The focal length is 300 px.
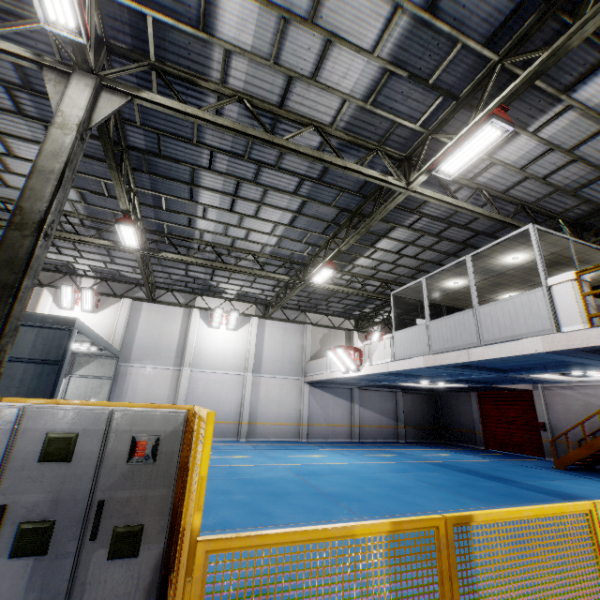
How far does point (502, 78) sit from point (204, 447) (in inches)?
349

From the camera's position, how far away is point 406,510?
7.34 metres

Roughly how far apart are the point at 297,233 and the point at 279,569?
10785mm

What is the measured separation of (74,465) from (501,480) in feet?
45.3

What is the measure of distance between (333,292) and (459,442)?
1534cm

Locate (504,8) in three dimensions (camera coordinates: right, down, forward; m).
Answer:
(3.67, -5.21, 5.37)

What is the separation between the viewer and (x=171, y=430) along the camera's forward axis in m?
3.06

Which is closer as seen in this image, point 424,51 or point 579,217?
point 424,51

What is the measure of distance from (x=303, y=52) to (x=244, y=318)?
54.9ft

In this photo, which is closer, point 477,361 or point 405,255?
point 477,361

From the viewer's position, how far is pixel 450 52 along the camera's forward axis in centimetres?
605

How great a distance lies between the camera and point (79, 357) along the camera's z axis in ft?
50.6

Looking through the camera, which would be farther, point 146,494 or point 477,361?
point 477,361

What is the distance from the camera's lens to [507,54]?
5.90 metres

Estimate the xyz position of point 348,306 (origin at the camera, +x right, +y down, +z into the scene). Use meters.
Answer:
(3.45, 0.44, 21.45)

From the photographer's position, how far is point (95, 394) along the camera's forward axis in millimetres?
15211

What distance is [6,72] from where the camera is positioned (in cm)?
688

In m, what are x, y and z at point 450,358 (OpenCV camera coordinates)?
(4.90, 1.91, 9.77)

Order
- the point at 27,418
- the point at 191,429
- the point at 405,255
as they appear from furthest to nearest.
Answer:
the point at 405,255
the point at 191,429
the point at 27,418

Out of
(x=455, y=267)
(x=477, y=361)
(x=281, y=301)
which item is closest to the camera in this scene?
(x=477, y=361)

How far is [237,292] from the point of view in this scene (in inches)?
794

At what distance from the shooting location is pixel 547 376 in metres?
12.3

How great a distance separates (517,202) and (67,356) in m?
15.1
